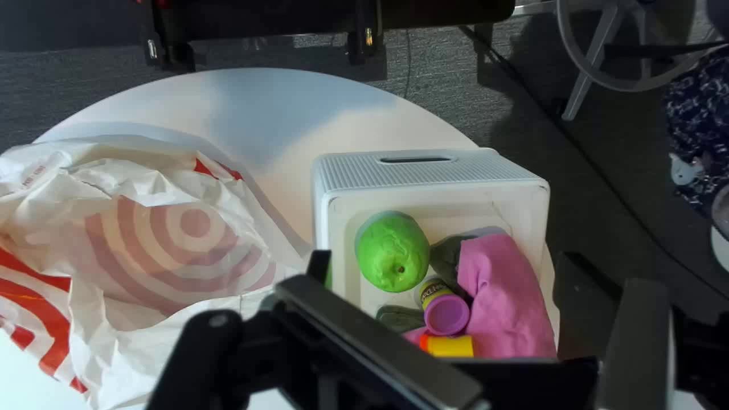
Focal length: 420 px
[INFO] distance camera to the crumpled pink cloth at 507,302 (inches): 17.4
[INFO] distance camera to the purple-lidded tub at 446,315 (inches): 18.2
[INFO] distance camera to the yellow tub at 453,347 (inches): 17.9
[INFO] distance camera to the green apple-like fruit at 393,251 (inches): 16.4
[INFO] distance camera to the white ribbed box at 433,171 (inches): 19.8
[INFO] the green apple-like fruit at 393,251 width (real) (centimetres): 8.0
